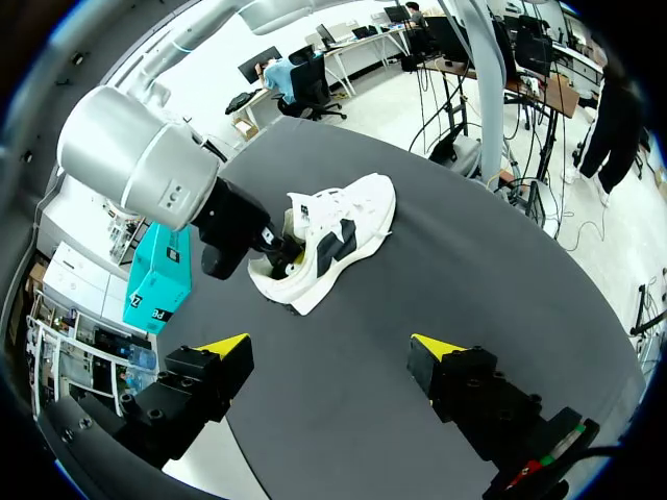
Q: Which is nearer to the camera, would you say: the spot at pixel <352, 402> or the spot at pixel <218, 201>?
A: the spot at pixel <218, 201>
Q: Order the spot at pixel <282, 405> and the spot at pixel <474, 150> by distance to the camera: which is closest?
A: the spot at pixel <282, 405>
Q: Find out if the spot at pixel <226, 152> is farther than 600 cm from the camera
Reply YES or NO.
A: NO
